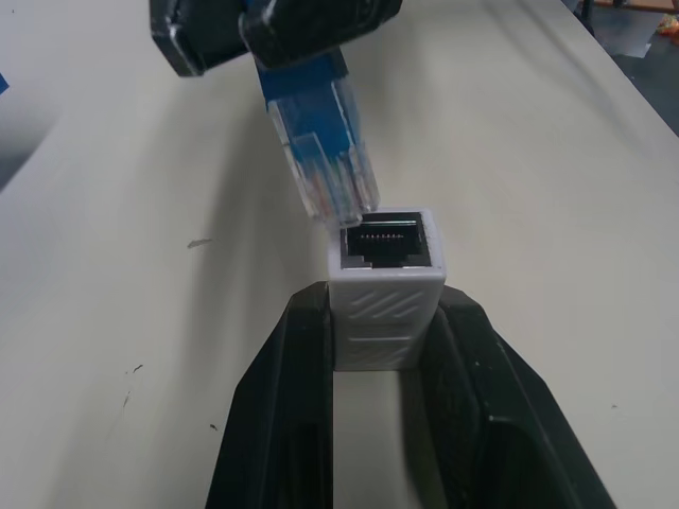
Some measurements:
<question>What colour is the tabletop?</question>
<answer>Off-white</answer>
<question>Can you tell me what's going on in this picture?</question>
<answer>Dark gripper fingers hold a small white block with a network-style socket over a pale surface, while a blue cable with a clear plug is held just above the socket by another dark gripper.</answer>
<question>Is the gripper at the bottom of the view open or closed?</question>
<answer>It is closed around a small white block with a socket.</answer>
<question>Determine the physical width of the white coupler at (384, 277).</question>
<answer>0.020 m.</answer>
